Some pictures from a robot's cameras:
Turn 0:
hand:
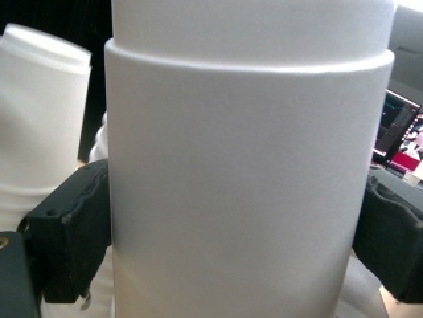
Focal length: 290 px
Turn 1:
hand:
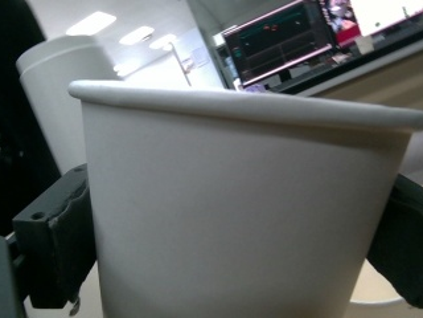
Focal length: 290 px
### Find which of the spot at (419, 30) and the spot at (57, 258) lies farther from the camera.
The spot at (419, 30).

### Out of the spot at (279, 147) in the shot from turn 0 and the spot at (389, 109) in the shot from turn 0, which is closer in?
The spot at (279, 147) in the shot from turn 0.

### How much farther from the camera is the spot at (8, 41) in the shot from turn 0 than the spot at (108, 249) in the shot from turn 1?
4.8 inches.

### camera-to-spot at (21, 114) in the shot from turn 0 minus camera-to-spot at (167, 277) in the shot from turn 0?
~5.4 inches.

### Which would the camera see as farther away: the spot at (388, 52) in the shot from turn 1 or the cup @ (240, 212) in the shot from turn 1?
The spot at (388, 52) in the shot from turn 1.

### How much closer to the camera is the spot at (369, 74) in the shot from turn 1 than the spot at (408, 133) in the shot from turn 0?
10.9 inches.

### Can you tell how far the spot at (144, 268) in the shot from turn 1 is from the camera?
~2.4 inches.

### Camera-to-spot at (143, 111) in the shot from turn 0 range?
~2.1 inches.

